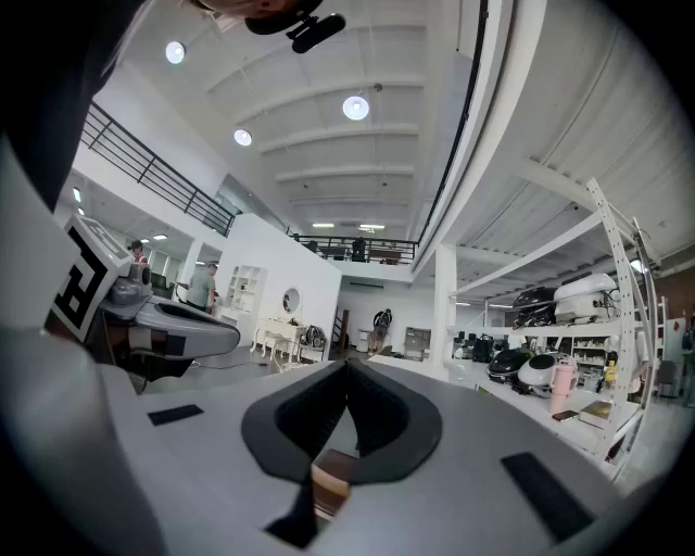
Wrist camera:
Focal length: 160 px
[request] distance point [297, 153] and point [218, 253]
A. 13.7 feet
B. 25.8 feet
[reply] A.
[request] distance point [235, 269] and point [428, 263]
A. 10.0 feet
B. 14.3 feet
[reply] B.
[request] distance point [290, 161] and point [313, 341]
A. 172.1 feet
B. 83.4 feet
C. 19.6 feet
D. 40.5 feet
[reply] C.
